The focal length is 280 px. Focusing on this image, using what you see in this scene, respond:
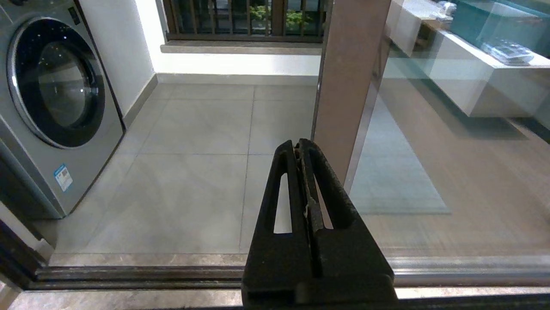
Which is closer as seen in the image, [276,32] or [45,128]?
[45,128]

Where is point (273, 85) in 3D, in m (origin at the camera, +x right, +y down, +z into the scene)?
(-0.013, -0.500, 1.974)

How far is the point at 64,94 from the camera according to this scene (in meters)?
1.05

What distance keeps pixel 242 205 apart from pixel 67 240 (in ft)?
2.33

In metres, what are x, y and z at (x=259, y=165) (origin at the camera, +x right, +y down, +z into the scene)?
(-0.083, 0.049, 1.444)

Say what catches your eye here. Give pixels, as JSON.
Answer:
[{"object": "stile", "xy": [350, 73]}]

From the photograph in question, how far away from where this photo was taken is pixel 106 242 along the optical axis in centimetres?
110.5

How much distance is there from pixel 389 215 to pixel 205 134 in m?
1.06

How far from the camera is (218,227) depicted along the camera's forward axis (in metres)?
1.18

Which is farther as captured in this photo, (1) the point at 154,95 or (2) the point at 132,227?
(1) the point at 154,95

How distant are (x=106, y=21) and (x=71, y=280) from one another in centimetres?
119.1

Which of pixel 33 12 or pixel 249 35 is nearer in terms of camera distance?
pixel 33 12

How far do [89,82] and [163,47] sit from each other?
2.960ft

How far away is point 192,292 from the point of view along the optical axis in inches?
38.76

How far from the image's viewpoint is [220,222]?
1198mm

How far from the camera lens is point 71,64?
1080 millimetres

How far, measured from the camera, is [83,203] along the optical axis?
1.24m

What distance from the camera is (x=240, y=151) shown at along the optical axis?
1.51 metres
